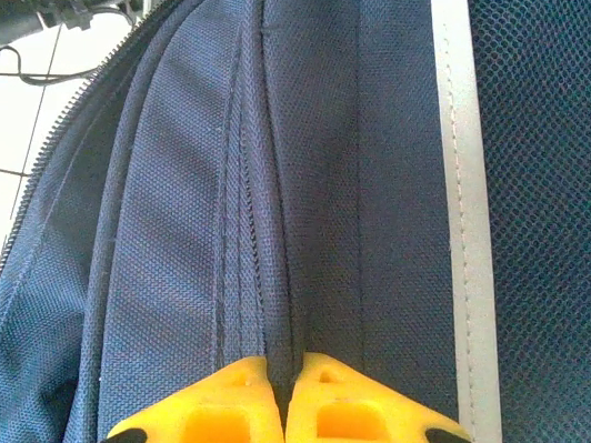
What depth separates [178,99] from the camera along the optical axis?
0.113 m

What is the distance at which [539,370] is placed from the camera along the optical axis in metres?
0.092

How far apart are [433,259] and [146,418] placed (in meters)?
0.067

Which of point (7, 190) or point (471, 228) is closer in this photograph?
point (471, 228)

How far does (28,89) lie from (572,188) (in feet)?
1.576

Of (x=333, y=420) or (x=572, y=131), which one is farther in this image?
(x=572, y=131)

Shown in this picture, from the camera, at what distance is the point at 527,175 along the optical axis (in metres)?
0.098

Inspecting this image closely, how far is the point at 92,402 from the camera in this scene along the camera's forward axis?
0.342 feet

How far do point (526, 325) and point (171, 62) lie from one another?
0.351 ft

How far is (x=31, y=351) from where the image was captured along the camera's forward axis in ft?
0.380

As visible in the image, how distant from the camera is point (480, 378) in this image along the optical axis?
9.5 cm

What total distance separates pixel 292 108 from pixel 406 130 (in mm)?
29

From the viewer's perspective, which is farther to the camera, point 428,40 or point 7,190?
point 7,190

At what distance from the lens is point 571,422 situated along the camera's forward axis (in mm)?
91

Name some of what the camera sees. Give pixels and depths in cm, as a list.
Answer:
- backpack (174, 172): 10.8 cm

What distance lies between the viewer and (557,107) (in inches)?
3.93

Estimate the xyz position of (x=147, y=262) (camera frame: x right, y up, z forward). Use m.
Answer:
(-0.036, -0.010, 0.104)

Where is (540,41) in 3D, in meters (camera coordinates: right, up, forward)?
(0.055, 0.041, 0.101)
